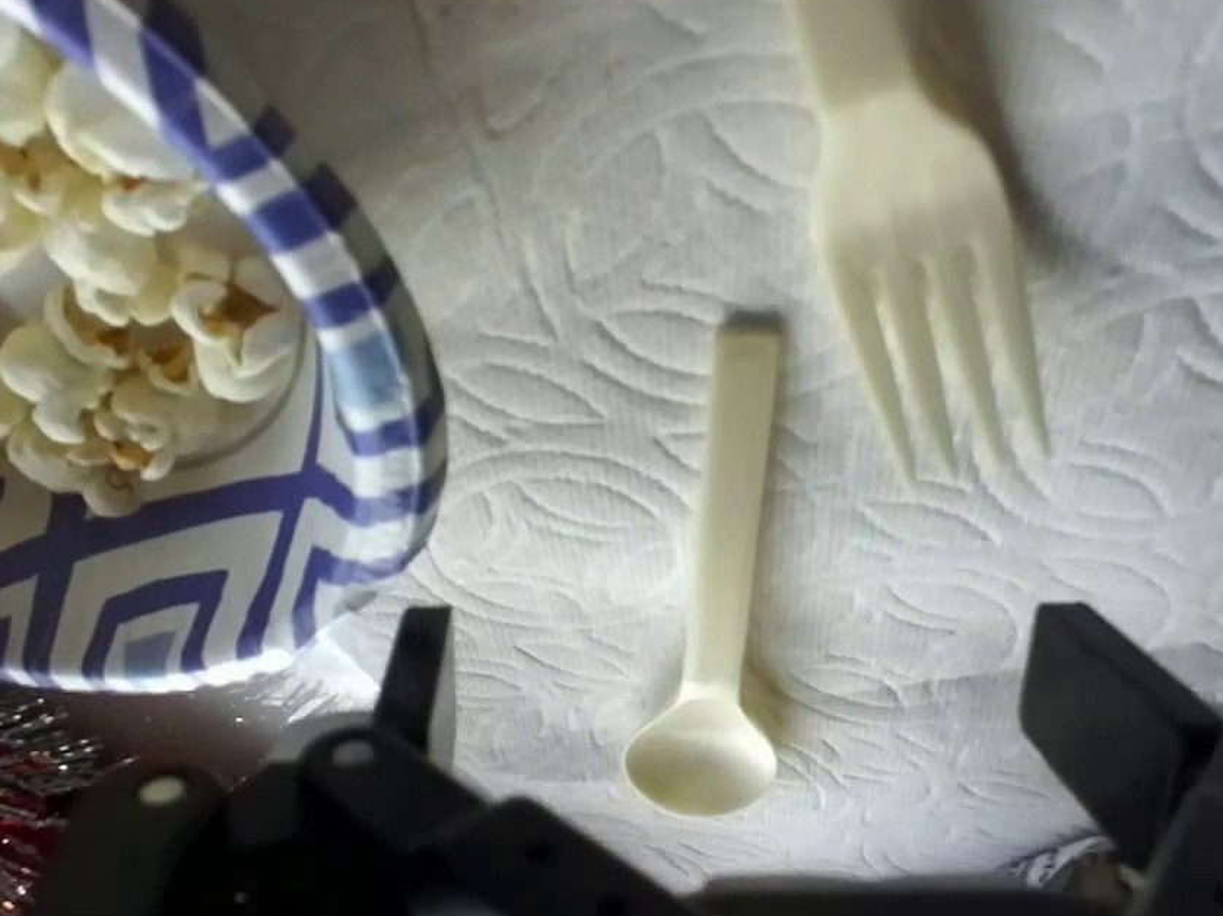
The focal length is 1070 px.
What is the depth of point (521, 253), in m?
0.15
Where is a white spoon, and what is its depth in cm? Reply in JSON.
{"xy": [702, 756], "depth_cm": 25.2}
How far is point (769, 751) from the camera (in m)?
0.24
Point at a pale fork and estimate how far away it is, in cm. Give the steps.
Location: (909, 216)
Endpoints: (815, 238), (1005, 200)
Size in the image = √((1005 − 815)² + (238 − 200)²) = 194 px
Physical size ≈ 2.4 cm
Depth = focal length × physical size ÷ size in the image = 1070 × 2.4 ÷ 194 = 13.2 cm
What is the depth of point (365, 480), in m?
0.14
